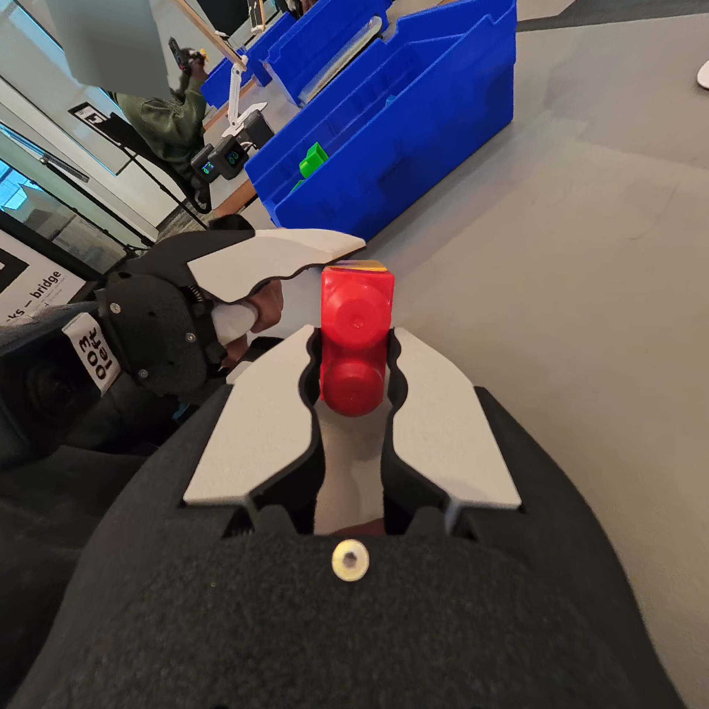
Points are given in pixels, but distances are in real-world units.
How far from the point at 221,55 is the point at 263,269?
4.76 m

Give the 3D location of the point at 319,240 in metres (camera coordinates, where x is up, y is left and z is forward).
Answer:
(0.057, 0.018, 0.150)

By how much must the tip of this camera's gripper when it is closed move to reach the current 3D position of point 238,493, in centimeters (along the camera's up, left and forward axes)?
(-3.9, 2.4, -8.1)

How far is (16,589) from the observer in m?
0.21

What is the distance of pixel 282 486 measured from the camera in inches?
2.61

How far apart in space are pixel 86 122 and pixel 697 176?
3041 mm

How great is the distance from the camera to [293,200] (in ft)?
0.93

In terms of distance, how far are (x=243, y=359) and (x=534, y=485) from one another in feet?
0.52

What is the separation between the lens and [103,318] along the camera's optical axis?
0.542 ft

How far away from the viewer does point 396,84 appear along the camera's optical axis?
1.393 feet

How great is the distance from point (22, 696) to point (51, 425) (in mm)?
105

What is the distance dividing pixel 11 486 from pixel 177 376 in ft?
0.75

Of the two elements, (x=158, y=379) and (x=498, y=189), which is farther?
(x=498, y=189)

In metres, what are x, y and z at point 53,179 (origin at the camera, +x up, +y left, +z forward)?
(2.035, 3.493, 3.455)

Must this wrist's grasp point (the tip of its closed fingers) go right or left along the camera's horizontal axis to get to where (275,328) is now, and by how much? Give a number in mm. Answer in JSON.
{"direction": "left", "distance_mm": 97}

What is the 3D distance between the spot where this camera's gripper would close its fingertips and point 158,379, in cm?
12.6

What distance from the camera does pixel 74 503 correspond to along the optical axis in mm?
279

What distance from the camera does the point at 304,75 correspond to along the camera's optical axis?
2.239 feet

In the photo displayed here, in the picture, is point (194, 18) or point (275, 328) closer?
point (275, 328)

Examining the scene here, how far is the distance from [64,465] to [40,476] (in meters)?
0.02

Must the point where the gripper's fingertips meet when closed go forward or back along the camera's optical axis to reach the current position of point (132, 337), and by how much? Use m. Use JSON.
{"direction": "forward", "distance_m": 0.026}

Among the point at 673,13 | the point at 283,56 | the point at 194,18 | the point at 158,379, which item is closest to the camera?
the point at 158,379

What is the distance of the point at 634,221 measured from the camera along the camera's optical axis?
0.21m

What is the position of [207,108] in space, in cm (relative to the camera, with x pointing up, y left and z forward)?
(138.3, 82.6, 167.4)

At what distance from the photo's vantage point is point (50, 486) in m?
0.27

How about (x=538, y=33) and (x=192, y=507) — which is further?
(x=538, y=33)

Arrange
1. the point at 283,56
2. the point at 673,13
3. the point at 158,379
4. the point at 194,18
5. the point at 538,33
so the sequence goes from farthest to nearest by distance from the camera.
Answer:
the point at 194,18, the point at 283,56, the point at 538,33, the point at 673,13, the point at 158,379
